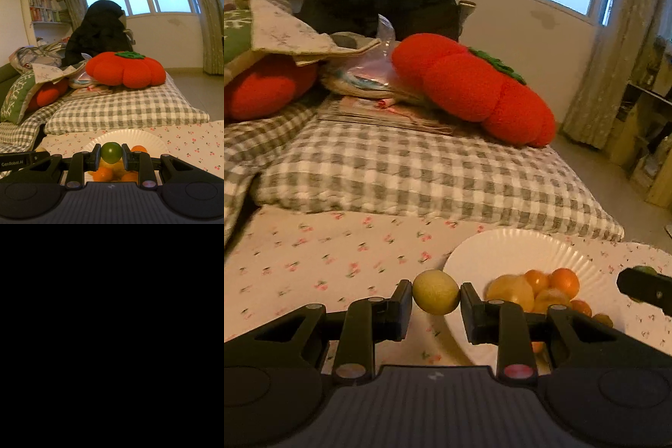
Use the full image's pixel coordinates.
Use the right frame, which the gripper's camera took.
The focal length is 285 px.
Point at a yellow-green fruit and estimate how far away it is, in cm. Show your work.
Position in the image: (435, 297)
Edge pixels: (436, 269), (436, 315)
Size in pixels = 315 - 269 = 46 px
Physical size: about 2.5 cm
Distance = focal length * physical size / size in pixels = 285 * 2.5 / 46 = 15.5 cm
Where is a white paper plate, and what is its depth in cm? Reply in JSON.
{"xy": [505, 246], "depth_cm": 32.3}
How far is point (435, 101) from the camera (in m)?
0.432
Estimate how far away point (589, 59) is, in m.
1.773
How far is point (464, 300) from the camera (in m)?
0.131
